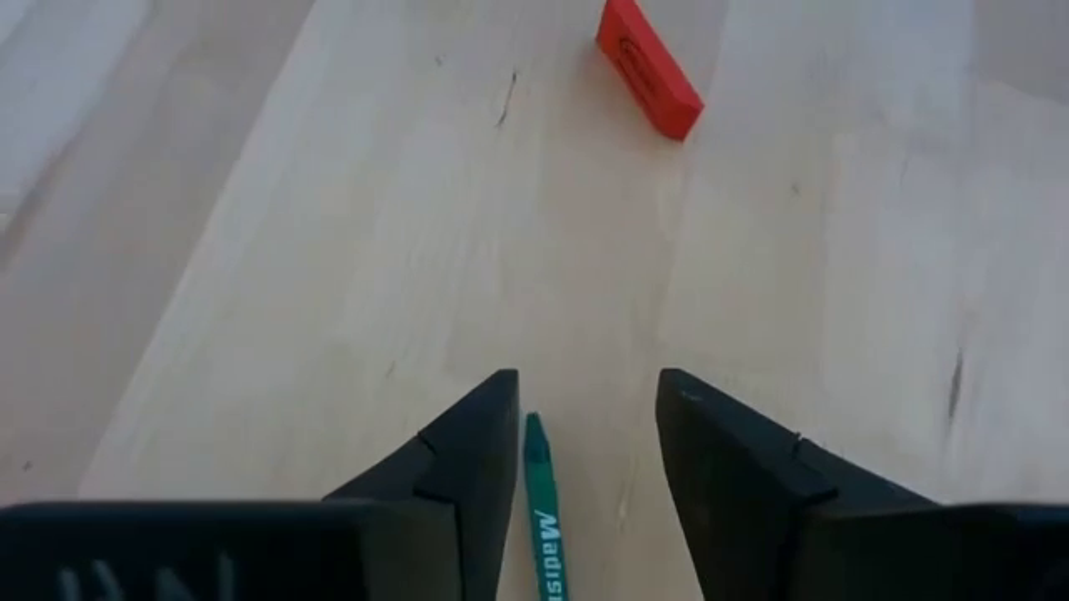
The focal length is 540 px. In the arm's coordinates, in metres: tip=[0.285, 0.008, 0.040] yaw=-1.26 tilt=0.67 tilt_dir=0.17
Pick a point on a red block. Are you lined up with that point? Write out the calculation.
Red block: pixel (628, 42)
Spot straight below the gripper: (558, 422)
Gap right in the picture ≈ 0.022 m
Gap up in the picture ≈ 0.119 m
Picture right, in the arm's axes = (cos(yaw), sin(yaw)) = (cos(-1.26), sin(-1.26)) = (0.306, -0.952)
Picture up, in the arm's axes = (-sin(yaw), cos(yaw)) = (0.952, 0.306)
Move = gap right × picture right + gap up × picture up = 0.022 × (0.306, -0.952) + 0.119 × (0.952, 0.306) = (0.120, 0.015) m
New position = tip + move = (0.285, 0.008) + (0.120, 0.015) = (0.405, 0.023) m
Distance to move = √(0.120² + 0.015²) = 0.121 m
Lined up (within 0.02 m)? 0.121 ≥ 0.02, so no
